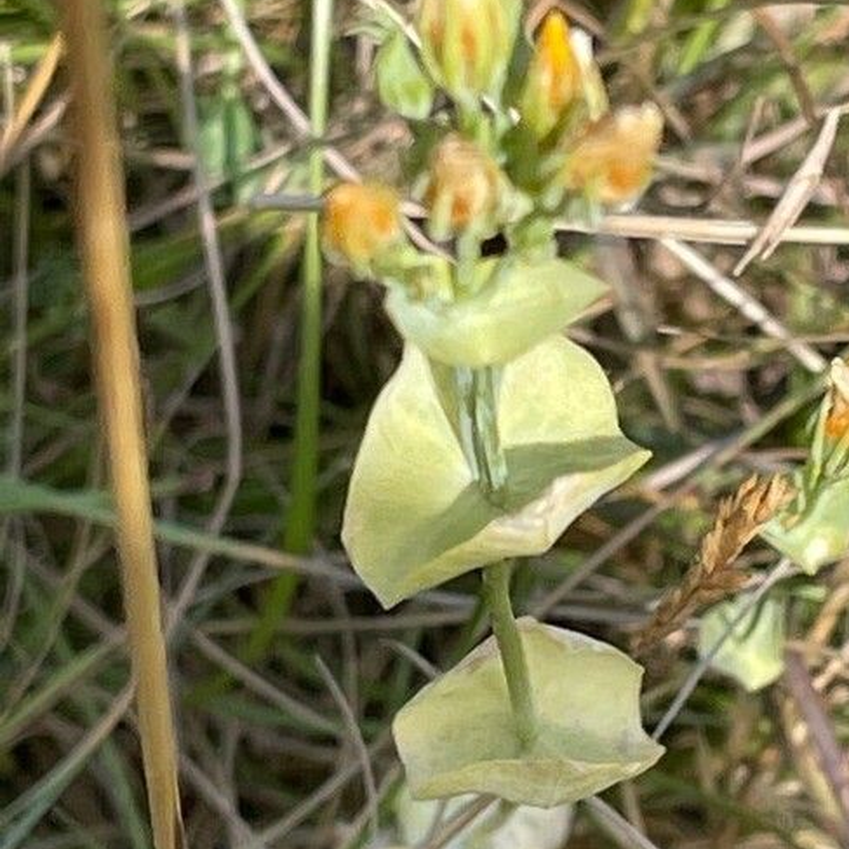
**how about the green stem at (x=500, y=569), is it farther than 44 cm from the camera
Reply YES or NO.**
NO

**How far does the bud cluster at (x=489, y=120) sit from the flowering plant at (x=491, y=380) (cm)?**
2.0 cm

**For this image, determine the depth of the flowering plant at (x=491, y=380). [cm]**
19.1 cm

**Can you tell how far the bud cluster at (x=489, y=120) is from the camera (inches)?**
7.3 in

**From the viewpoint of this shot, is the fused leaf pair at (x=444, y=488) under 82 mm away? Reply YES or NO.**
NO

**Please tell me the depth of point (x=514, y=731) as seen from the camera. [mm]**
209 mm

